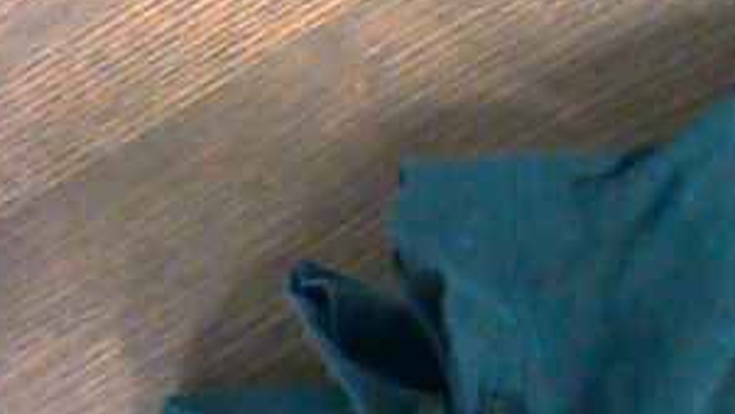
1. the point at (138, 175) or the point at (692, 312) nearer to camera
point at (692, 312)
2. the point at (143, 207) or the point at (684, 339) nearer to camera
point at (684, 339)
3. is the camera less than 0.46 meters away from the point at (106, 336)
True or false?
true
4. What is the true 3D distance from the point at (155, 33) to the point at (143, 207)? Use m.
0.044
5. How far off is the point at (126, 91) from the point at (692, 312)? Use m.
0.149
